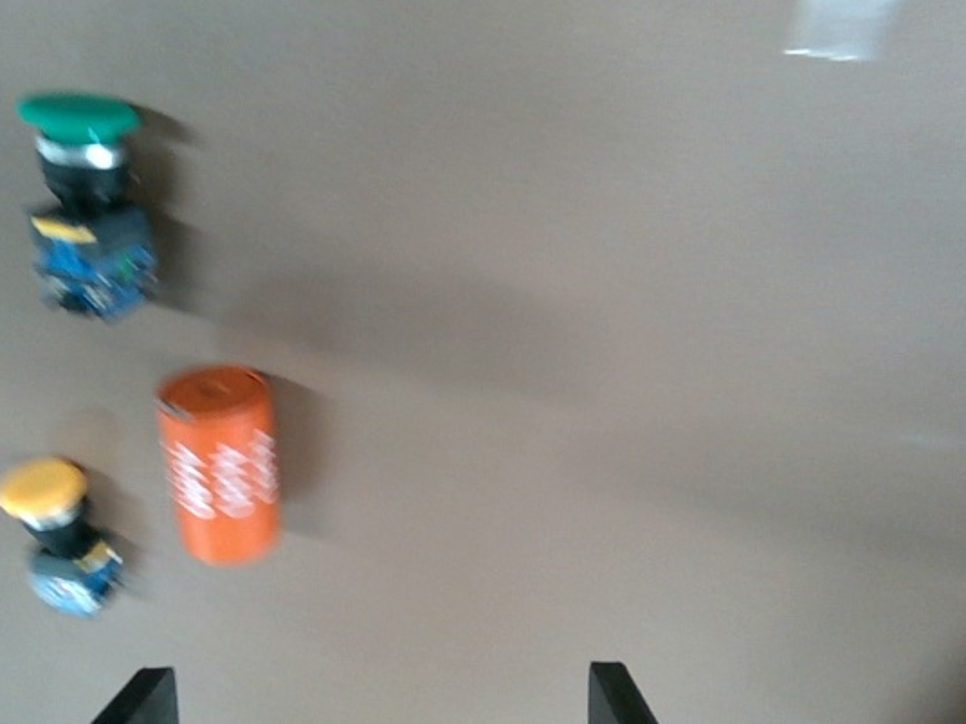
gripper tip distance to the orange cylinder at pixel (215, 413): 6 inches
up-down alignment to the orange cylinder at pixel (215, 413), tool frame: Up by 2 inches
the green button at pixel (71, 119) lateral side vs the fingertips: Left
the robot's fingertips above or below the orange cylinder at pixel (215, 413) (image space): Below
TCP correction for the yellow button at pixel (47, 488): Left by 7 inches and up by 0 inches
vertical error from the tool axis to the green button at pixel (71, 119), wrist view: Up by 6 inches
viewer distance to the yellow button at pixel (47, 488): 14 inches
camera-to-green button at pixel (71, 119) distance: 9 inches
